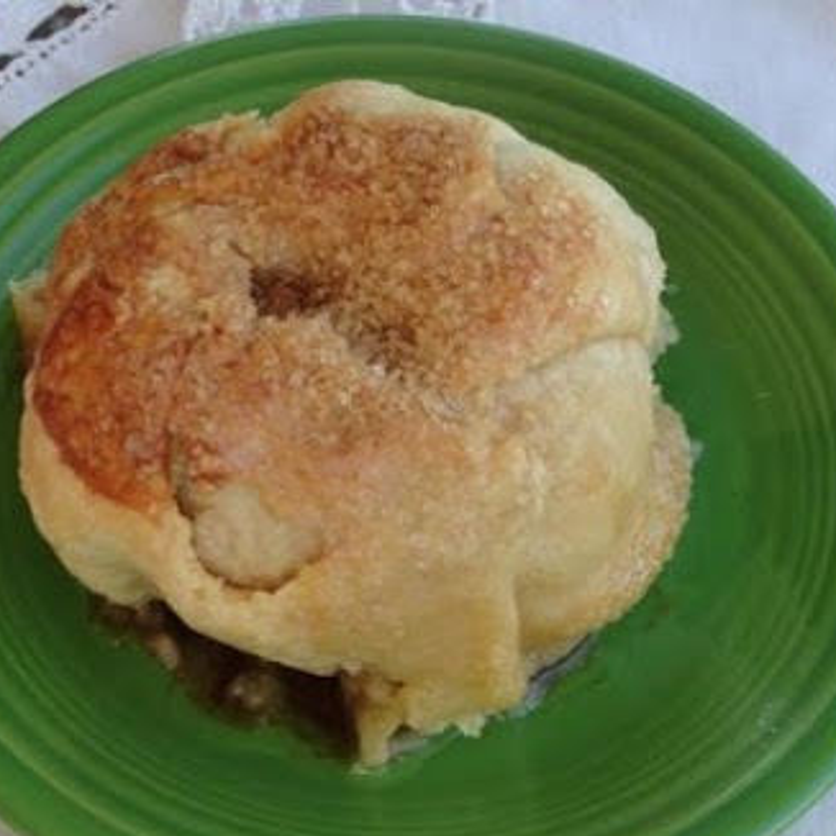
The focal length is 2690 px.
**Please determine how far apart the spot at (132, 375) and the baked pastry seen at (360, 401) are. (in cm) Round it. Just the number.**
3

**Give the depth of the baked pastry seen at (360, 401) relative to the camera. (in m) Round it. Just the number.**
0.39

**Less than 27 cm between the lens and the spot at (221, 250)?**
No.

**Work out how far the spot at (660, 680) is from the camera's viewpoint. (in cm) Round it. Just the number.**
42

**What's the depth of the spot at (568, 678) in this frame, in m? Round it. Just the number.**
0.42

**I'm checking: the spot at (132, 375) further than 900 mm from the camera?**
No.

